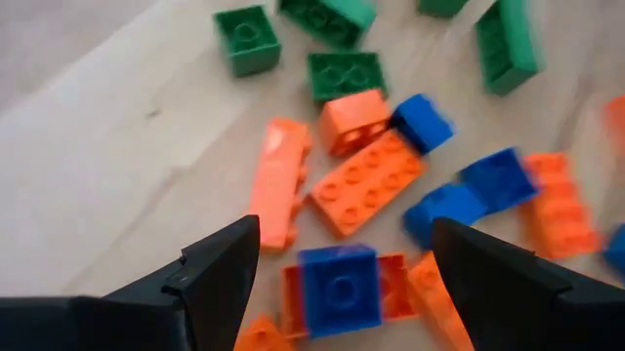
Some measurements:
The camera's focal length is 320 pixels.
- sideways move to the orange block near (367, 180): Right: 1.9 centimeters
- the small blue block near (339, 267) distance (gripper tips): 3.4 centimeters
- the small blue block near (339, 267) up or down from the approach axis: Down
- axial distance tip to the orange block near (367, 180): 6.8 centimeters
